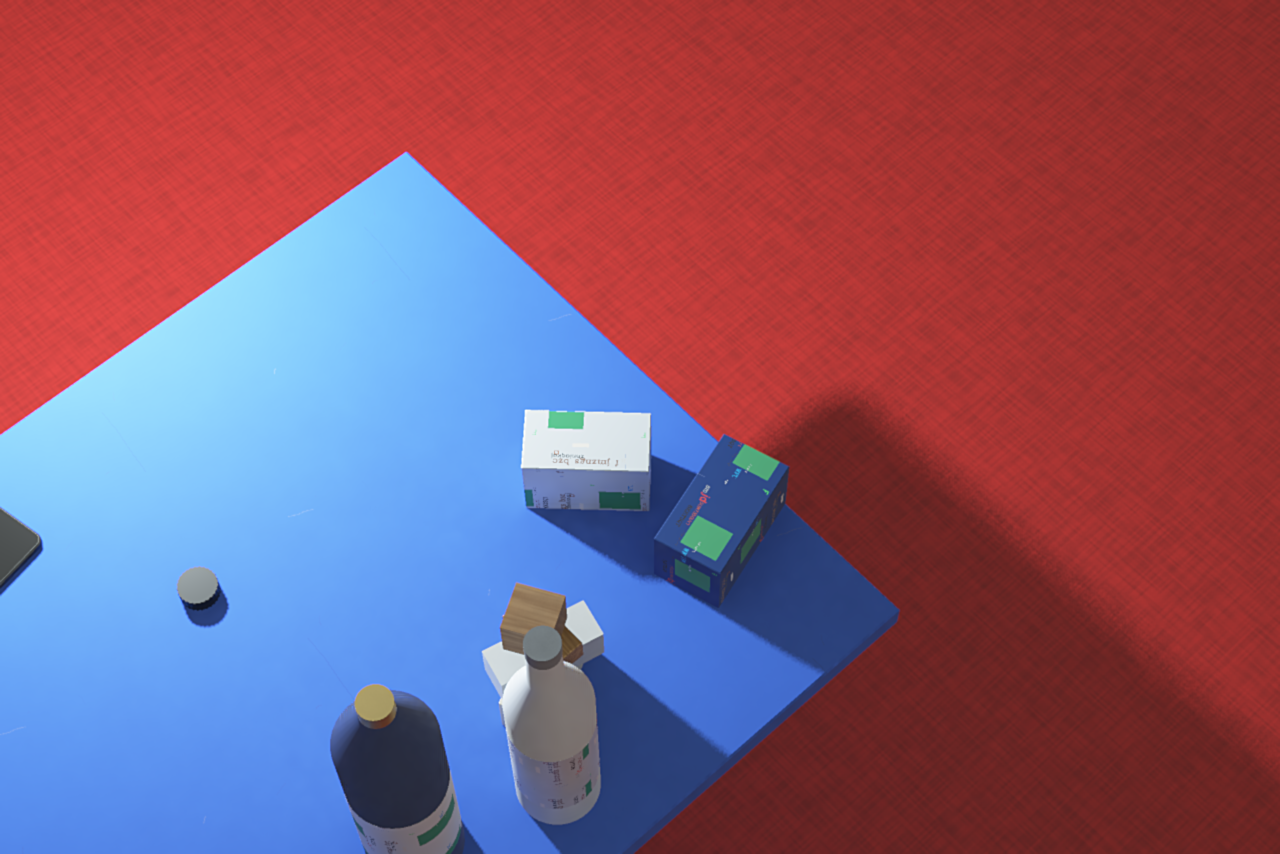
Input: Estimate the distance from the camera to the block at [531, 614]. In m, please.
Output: About 1.81 m
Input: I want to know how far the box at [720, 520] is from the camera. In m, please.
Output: About 1.96 m
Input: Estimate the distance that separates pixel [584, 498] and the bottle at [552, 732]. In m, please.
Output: About 0.36 m
